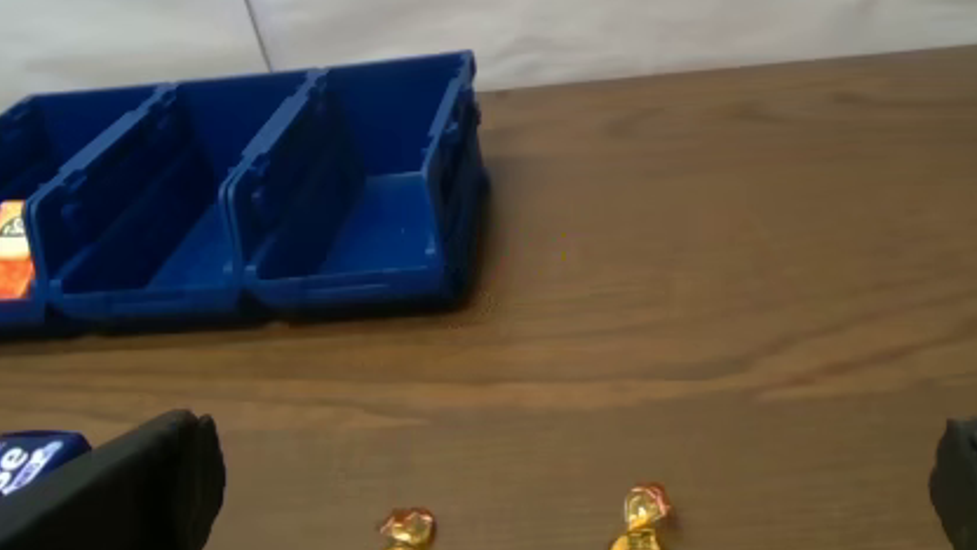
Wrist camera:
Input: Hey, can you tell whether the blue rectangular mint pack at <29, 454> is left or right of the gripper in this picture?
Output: Left.
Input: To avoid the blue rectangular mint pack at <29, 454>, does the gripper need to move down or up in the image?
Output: Up.
